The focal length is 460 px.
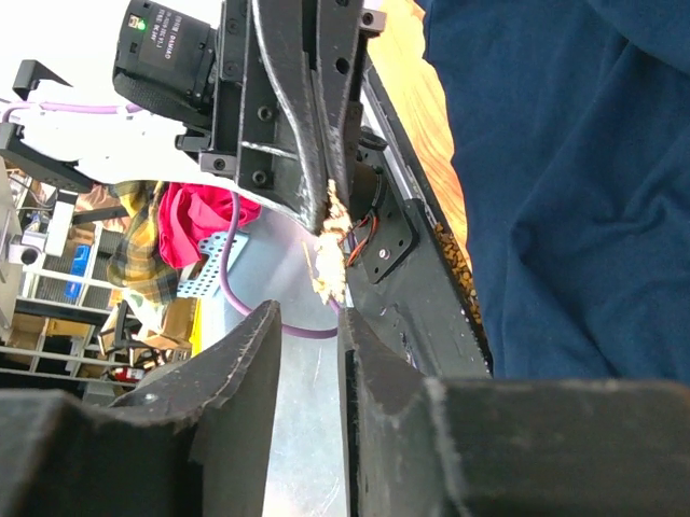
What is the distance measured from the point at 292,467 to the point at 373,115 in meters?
0.412

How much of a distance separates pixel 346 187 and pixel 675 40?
0.664 feet

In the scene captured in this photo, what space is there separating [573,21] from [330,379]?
378mm

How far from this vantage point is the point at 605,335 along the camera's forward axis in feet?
0.855

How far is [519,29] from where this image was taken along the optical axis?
1.249ft

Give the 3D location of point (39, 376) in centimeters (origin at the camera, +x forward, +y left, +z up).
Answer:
(401.5, 274.5, -106.0)

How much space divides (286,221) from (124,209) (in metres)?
0.388

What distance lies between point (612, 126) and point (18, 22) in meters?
0.686

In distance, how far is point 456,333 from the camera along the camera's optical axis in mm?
361

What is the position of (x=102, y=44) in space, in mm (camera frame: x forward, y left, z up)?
(608, 329, 291)

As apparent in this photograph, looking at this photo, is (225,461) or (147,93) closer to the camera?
(225,461)

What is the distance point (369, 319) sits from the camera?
453 mm

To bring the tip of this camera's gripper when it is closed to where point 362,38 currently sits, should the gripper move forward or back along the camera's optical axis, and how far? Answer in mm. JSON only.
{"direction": "forward", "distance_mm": 75}

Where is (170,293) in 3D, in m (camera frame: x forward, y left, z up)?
(0.812, 0.311, -0.062)

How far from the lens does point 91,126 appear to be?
0.379m

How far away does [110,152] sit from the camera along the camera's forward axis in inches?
16.34

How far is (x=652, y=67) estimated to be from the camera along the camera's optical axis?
271mm

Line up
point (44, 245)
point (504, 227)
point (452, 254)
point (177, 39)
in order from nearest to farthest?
point (177, 39), point (504, 227), point (452, 254), point (44, 245)

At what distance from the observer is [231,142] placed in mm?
233

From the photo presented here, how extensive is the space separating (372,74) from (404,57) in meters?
0.066

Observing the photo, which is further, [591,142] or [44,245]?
[44,245]

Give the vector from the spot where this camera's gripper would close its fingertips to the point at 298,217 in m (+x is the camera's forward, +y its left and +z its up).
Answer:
(0.032, 0.006, 0.033)

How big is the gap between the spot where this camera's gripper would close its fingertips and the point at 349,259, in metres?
0.345

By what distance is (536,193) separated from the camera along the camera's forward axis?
0.290 meters

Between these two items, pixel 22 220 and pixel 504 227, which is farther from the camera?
pixel 22 220

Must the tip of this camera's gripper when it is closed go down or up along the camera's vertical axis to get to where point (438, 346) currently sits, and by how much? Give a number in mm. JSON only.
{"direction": "down", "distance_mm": 53}

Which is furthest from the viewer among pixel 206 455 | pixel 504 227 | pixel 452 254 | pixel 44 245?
pixel 44 245
